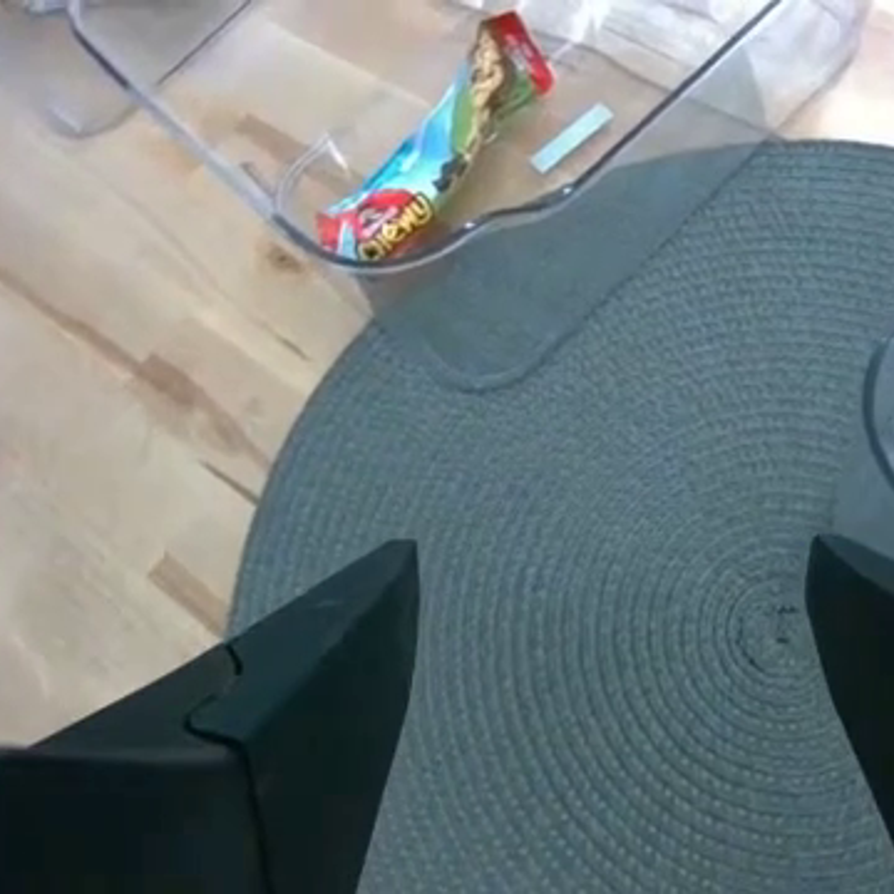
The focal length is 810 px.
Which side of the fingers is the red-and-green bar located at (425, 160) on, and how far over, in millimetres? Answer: The side offset from the fingertips to the red-and-green bar located at (425, 160) works out to 60 mm to the left.
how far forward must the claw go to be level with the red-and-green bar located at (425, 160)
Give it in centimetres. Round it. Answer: To be level with the red-and-green bar located at (425, 160), the gripper must still advance 23 cm.
